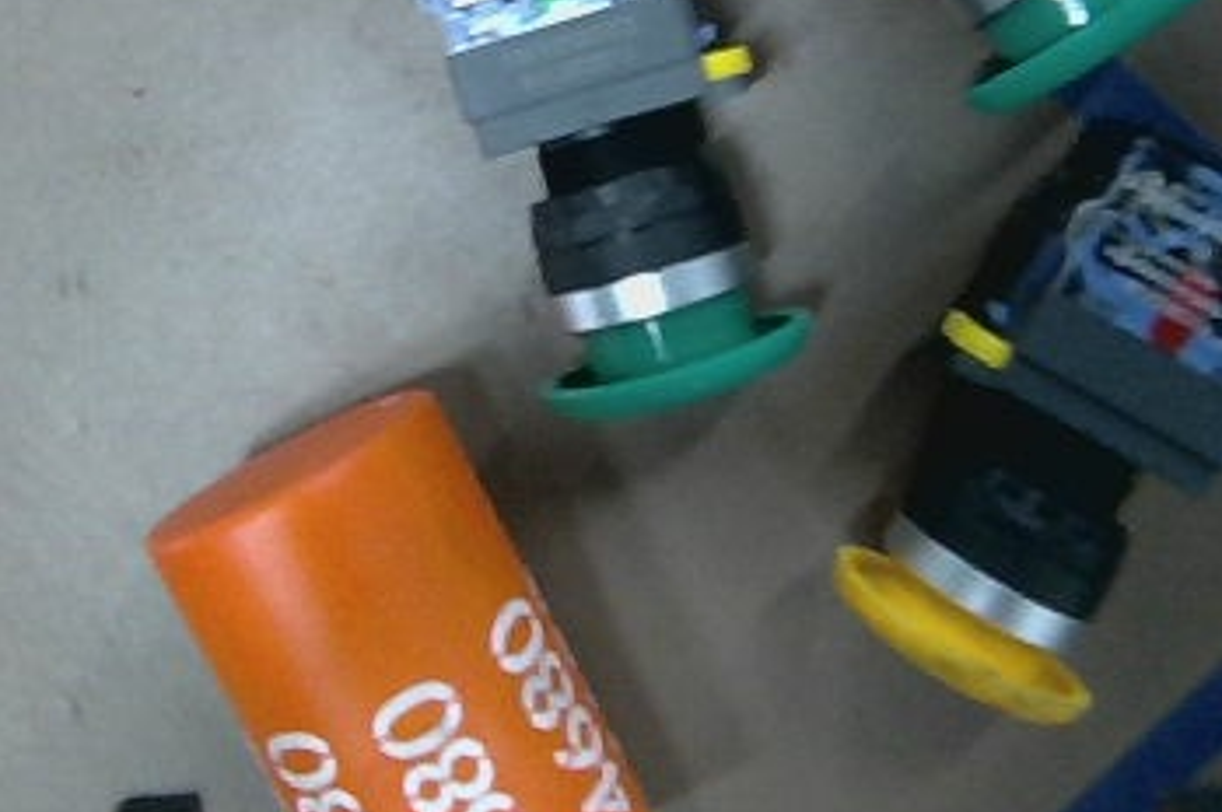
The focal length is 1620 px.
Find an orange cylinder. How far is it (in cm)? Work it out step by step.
Pixel: (355, 593)
Edges: (284, 800), (566, 652)
Span in pixels = √((566 - 284)² + (800 - 652)²) = 318 px
Real span ≈ 4.3 cm
Distance = focal length · real span / span in pixels = 1620 · 4.3 / 318 = 21.9 cm
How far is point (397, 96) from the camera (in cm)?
24.3
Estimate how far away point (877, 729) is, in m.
0.252
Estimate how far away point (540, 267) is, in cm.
22.4
